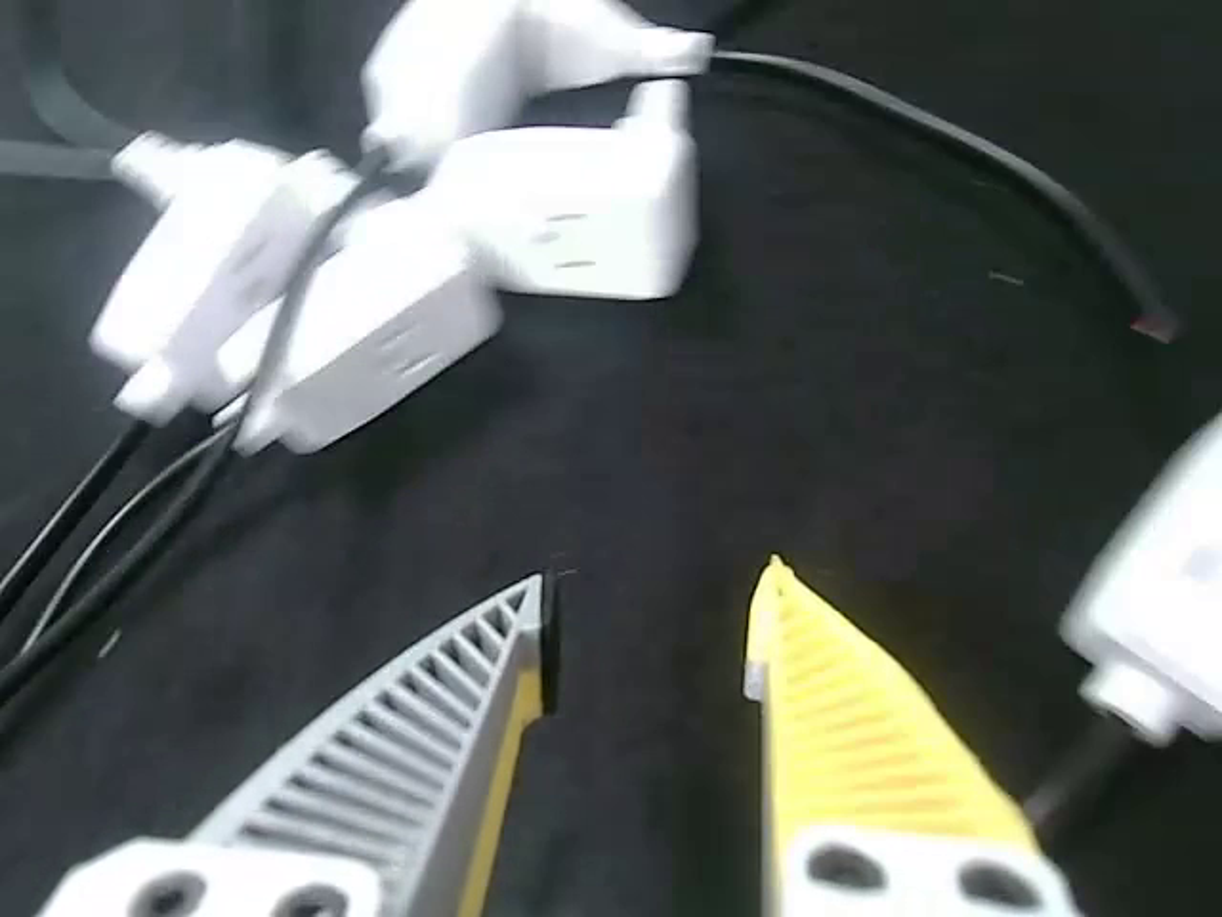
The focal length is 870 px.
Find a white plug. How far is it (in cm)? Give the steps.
Location: (579, 211)
Edges: (453, 217), (694, 184)
Size in pixels = √((694 - 453)² + (217 - 184)²) = 243 px
Actual size ≈ 5.3 cm
Distance = focal length × actual size / size in pixels = 870 × 5.3 / 243 = 19.0 cm
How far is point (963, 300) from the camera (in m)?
0.188
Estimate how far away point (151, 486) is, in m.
0.196
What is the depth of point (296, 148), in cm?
23.0
